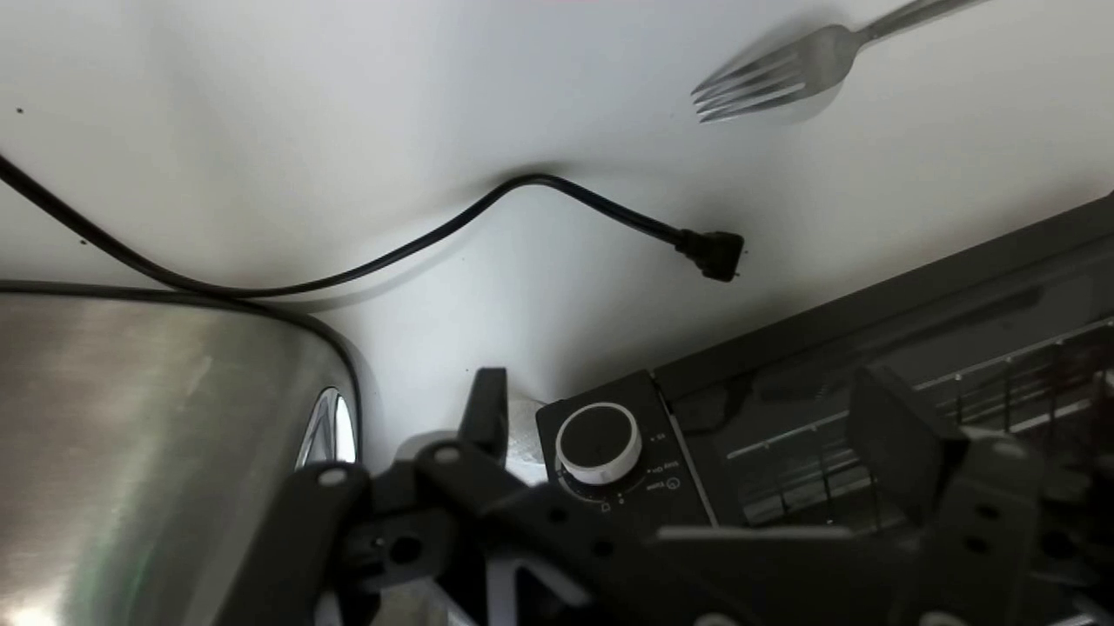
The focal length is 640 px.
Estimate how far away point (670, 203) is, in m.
0.335
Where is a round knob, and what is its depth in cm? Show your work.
Pixel: (597, 436)
Endpoints: (558, 457), (638, 431)
Size in pixels = √((638 − 558)² + (457 − 431)²) = 84 px
True size ≈ 4.1 cm
Distance from the camera = focal length × true size / size in pixels = 640 × 4.1 / 84 = 31.2 cm
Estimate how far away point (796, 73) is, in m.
0.305
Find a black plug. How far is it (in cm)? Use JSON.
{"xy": [714, 249], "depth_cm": 32.2}
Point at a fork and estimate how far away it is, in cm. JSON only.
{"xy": [806, 66], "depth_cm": 30.4}
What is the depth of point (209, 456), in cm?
24.9
